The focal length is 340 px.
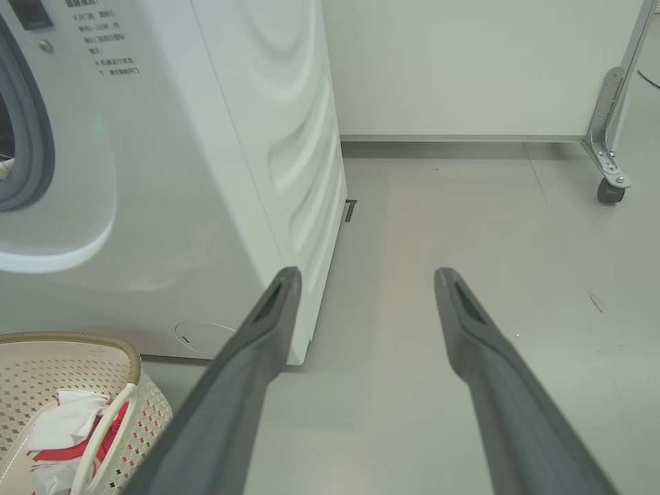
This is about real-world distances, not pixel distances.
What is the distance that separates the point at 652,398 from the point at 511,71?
0.66 metres

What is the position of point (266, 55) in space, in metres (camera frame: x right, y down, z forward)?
(-0.067, -0.200, 0.374)

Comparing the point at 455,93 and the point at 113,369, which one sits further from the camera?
the point at 455,93

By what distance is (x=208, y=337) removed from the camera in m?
0.47

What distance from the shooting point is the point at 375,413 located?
0.45m

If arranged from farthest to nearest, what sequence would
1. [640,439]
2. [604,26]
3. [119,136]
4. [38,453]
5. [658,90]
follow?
[658,90], [604,26], [38,453], [640,439], [119,136]

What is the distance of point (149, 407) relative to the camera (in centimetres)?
39.6

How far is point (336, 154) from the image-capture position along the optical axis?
720mm

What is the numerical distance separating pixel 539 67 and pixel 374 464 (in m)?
0.81

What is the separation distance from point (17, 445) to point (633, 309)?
0.95 meters

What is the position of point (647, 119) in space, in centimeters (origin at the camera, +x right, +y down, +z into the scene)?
(93.2, -37.9, 94.8)

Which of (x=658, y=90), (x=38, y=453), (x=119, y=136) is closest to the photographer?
(x=119, y=136)

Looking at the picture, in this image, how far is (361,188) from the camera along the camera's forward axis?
88.5cm

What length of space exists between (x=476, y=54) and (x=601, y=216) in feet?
1.39

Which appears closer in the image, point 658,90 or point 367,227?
point 367,227

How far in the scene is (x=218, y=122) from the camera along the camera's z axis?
284 millimetres

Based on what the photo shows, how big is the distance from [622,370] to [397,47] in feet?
2.38

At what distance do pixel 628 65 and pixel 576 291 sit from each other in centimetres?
50.5

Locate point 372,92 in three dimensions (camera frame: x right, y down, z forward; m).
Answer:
(0.098, -0.363, 0.823)

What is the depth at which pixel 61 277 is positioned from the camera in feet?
1.34

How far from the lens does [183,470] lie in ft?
0.17

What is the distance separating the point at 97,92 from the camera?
0.805ft

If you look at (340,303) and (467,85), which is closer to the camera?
(340,303)
